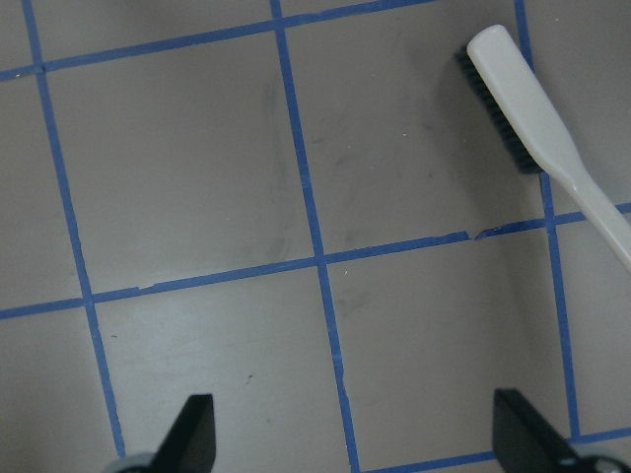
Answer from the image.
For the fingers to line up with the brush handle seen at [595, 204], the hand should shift 9.0 in to the right.
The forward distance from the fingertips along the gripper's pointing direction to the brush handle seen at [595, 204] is 9.5 in.
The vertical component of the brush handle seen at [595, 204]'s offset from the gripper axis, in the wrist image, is 2.5 in up.
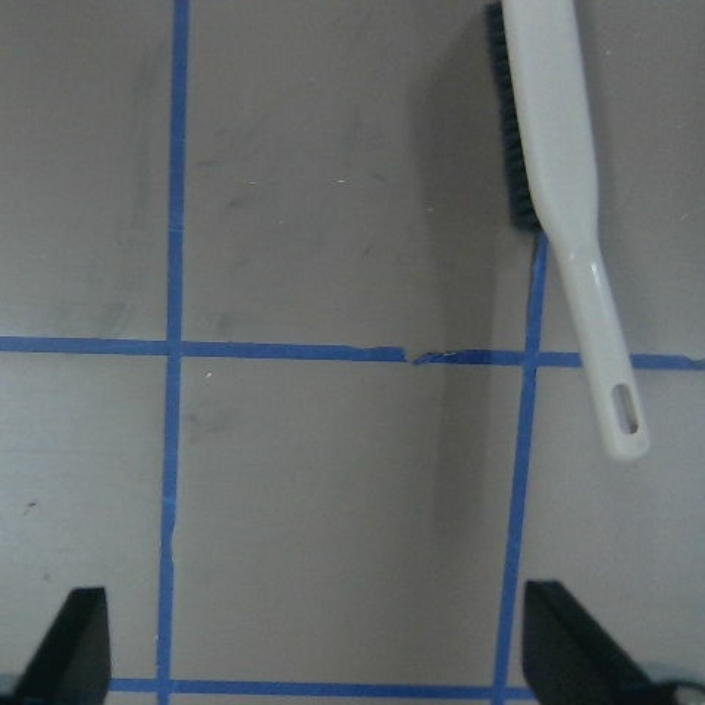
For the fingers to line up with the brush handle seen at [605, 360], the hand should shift 7.0 in to the right.
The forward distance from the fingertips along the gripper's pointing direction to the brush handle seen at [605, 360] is 8.7 in.
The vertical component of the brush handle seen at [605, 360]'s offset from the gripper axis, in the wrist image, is 1.3 in up.
